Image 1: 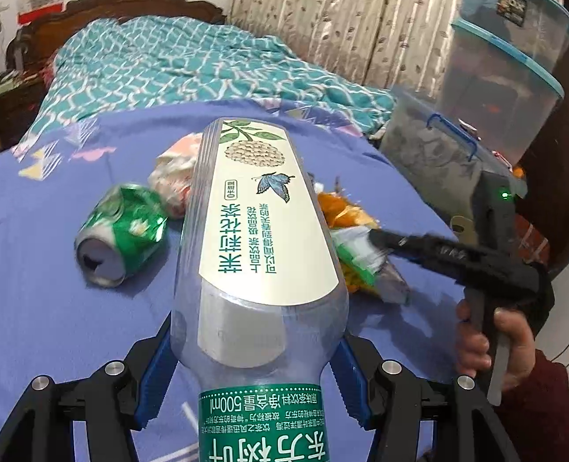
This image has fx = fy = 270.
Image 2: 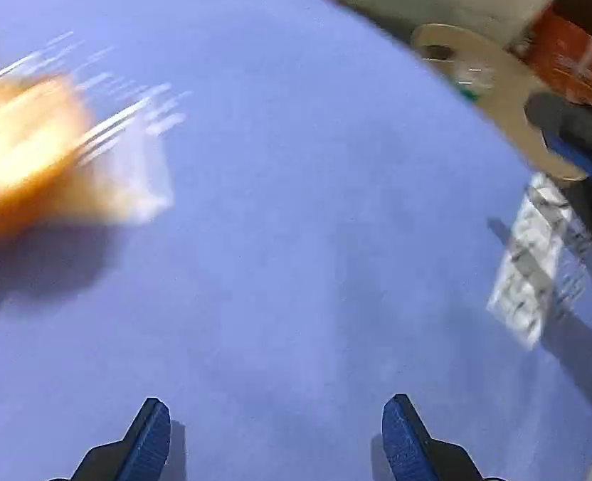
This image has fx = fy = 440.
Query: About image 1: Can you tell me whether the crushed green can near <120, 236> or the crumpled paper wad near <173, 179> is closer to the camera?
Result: crushed green can
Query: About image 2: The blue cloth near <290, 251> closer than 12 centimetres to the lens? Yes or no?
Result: no
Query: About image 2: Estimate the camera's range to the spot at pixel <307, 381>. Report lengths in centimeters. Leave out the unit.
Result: 14.7
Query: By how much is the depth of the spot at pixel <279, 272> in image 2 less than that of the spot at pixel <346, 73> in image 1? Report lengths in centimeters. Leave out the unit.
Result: 125.2
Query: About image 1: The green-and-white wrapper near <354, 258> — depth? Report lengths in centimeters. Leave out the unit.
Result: 24.5
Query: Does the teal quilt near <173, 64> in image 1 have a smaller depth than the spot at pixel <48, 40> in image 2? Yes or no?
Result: no
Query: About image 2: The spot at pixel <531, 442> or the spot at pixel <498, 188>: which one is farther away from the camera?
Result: spot at pixel <498, 188>
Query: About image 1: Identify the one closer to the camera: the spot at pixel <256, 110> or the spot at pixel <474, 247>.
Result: spot at pixel <474, 247>
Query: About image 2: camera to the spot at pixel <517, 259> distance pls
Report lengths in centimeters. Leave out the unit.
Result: 22.3
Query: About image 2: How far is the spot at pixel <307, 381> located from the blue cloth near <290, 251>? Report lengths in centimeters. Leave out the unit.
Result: 5.3
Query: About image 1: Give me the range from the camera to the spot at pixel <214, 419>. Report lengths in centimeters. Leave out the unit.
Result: 6.3
